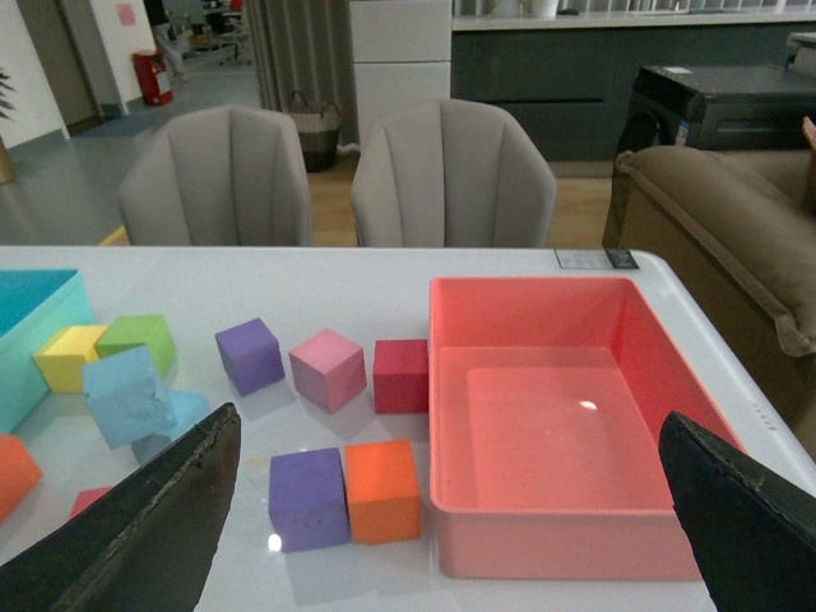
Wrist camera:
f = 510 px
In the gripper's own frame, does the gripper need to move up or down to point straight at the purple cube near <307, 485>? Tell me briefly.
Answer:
Shift down.
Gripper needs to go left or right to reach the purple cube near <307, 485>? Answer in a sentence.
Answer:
Measured against the claw, the purple cube near <307, 485> lies left.
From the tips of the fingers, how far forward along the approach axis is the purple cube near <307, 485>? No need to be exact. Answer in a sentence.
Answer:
The fingertips would draw even with the purple cube near <307, 485> after a forward move of 9 inches.
